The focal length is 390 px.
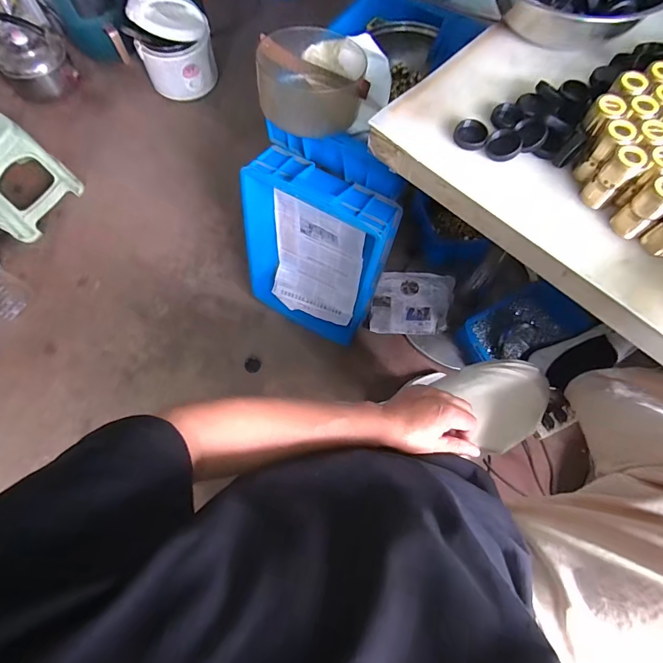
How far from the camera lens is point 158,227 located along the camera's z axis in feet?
4.644

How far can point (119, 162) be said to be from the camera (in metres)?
1.541

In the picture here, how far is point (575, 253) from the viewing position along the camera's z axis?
50.3cm

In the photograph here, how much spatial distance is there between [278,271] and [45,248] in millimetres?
822

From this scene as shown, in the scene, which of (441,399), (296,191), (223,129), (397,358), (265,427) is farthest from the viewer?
(223,129)

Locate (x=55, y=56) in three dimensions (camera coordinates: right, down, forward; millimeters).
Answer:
(-1094, -1092, 1553)

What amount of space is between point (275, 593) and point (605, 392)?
57.7 centimetres

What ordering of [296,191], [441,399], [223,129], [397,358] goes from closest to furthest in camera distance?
[441,399] < [296,191] < [397,358] < [223,129]

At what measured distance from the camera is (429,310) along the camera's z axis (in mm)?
1242

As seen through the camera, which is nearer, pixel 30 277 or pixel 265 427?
pixel 265 427

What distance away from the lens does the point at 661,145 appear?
47.1 centimetres

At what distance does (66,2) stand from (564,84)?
6.069 ft

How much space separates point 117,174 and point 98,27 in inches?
22.92

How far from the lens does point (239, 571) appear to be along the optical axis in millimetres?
213

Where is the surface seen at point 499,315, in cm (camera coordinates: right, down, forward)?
(53.4, -5.0, 124.4)

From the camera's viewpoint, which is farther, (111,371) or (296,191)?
(111,371)

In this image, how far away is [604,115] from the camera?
1.618 ft

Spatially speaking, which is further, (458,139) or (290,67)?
(290,67)

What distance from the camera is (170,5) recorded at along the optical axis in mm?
1376

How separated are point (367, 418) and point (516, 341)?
0.866 meters

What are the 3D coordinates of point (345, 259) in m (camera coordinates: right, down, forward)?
(0.039, -0.198, 1.082)

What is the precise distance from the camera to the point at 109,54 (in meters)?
1.601

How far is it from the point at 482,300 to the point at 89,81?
5.915ft
